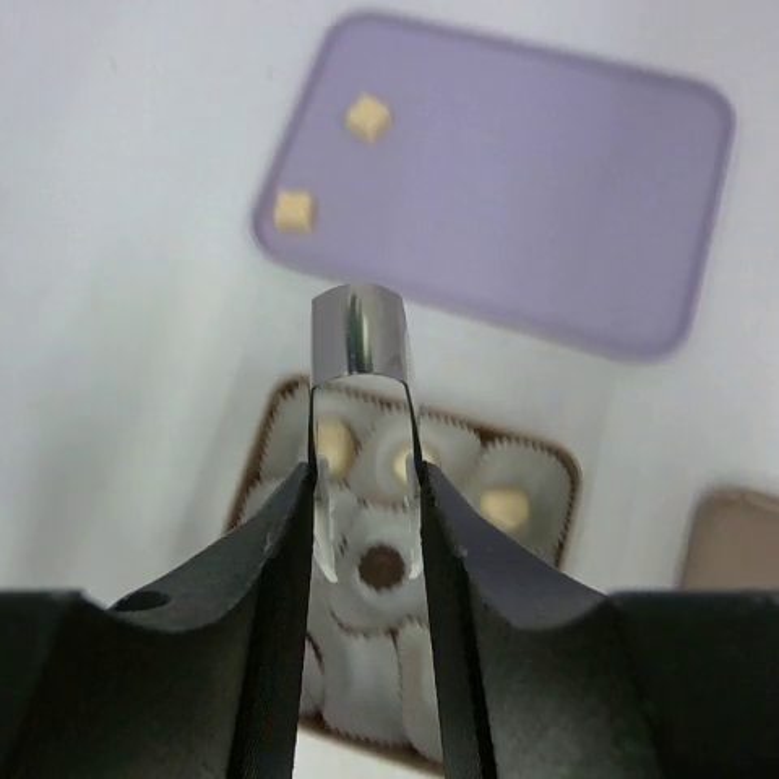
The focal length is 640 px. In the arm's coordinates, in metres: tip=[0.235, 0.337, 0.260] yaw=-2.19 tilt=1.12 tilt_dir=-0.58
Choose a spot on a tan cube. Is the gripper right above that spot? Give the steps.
Tan cube: pixel (367, 120)
Spot straight below the gripper: (396, 525)
Gap right in the picture ≈ -0.017 m
Gap up in the picture ≈ 0.289 m
Picture right, in the arm's axes = (cos(yaw), sin(yaw)) = (cos(-2.19), sin(-2.19)) = (-0.580, -0.814)
Picture up, in the arm's axes = (-sin(yaw), cos(yaw)) = (0.814, -0.580)
Move = gap right * picture right + gap up * picture up = -0.017 * (-0.580, -0.814) + 0.289 * (0.814, -0.580) = (0.245, -0.154) m
Target = tip + move = (0.235, 0.337) + (0.245, -0.154) = (0.480, 0.183) m
Length of the move = sqrt(0.245^2 + (-0.154)^2) = 0.289 m
Lined up (within 0.02 m)? 0.289 >= 0.02, so no
